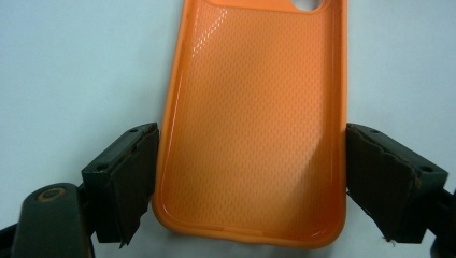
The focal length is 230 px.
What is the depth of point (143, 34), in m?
0.127
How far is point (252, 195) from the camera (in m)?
0.086
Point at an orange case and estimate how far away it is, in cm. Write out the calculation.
Location: (251, 185)
Edge pixels: (163, 122), (344, 124)
Size in the image = √((344 - 163)² + (124 - 122)²) = 181 px
True size ≈ 6.8 cm
Depth = focal length × true size / size in the image = 230 × 6.8 / 181 = 8.6 cm
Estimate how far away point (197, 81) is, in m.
0.097
